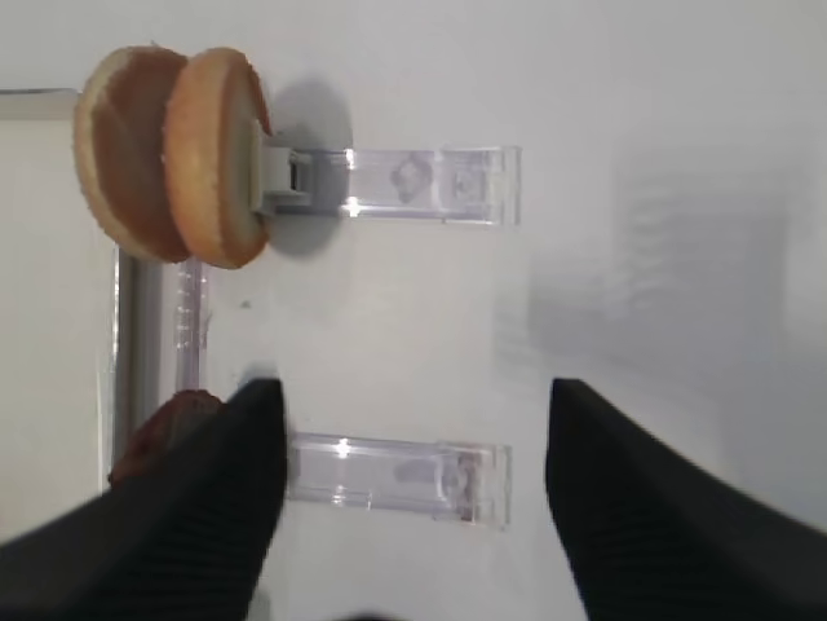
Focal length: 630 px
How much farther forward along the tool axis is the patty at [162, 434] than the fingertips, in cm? 11.7 cm
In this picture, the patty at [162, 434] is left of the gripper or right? left
